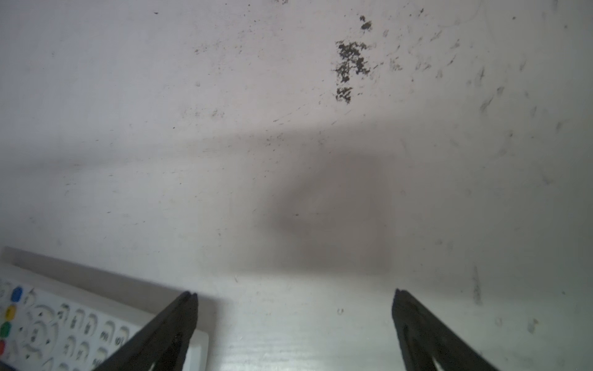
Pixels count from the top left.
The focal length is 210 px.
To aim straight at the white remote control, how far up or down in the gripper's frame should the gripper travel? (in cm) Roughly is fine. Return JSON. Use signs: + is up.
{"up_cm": -6}
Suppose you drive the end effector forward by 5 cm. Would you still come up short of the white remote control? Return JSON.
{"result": false}
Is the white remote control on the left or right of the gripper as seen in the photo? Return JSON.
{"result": "left"}
